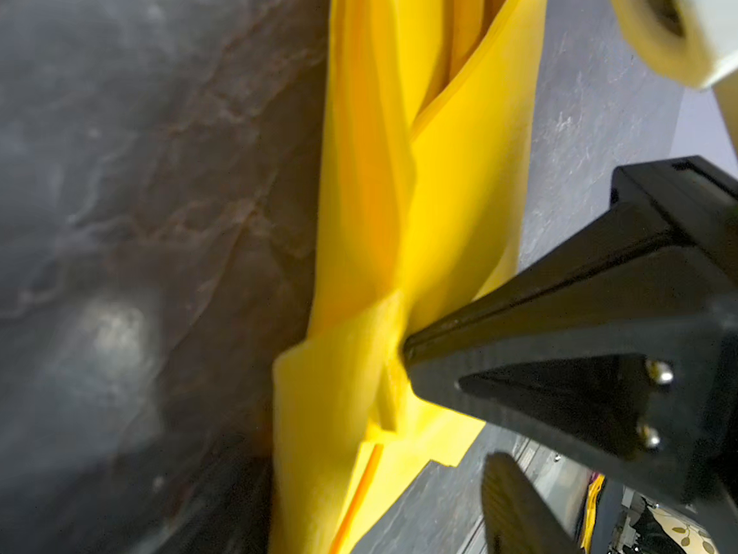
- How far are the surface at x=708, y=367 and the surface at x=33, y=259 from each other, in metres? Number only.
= 0.119
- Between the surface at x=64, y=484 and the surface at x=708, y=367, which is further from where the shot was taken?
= surface at x=708, y=367
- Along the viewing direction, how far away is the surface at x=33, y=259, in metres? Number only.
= 0.057
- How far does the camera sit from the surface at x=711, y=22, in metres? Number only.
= 0.066
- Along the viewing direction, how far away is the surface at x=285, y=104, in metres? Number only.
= 0.079
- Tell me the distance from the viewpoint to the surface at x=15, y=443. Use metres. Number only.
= 0.063
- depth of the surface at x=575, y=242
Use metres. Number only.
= 0.119
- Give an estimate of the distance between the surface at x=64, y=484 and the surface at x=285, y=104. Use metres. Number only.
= 0.068
